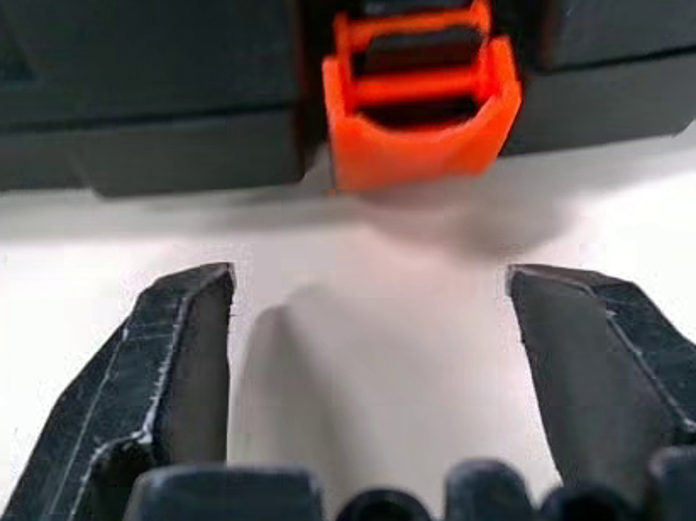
lens-to-point at (378, 247) distance: 127 mm
real distance the point at (161, 296) to the point at (486, 153): 57 mm
real distance the point at (547, 349) to the point at (629, 4): 53 mm
true distance the point at (552, 132) to the point at (378, 247): 38 mm
the point at (552, 132) distance from viewpoint: 124 mm
